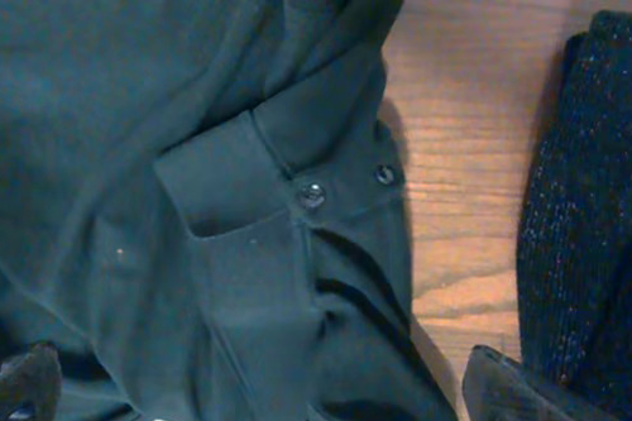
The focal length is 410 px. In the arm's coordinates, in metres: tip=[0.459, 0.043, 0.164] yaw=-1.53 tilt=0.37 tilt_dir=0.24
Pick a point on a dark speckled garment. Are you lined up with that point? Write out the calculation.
Dark speckled garment: at (607, 190)
Where the gripper would land: (282, 269)
Gap right in the image ≈ 0.184 m
Gap up in the image ≈ 0.048 m
Image right, in the arm's axes = (cos(yaw), sin(yaw)) = (cos(-1.53), sin(-1.53)) = (0.041, -0.999)
Image up, in the arm's axes = (-sin(yaw), cos(yaw)) = (0.999, 0.041)
Move = gap right × image right + gap up × image up = 0.184 × (0.041, -0.999) + 0.048 × (0.999, 0.041) = (0.055, -0.182) m
Goal = tip + move = (0.459, 0.043) + (0.055, -0.182) = (0.514, -0.139) m
Length of the move = √(0.055² + (-0.182)²) = 0.190 m
Lined up (within 0.02 m)? 0.190 ≥ 0.02, so no
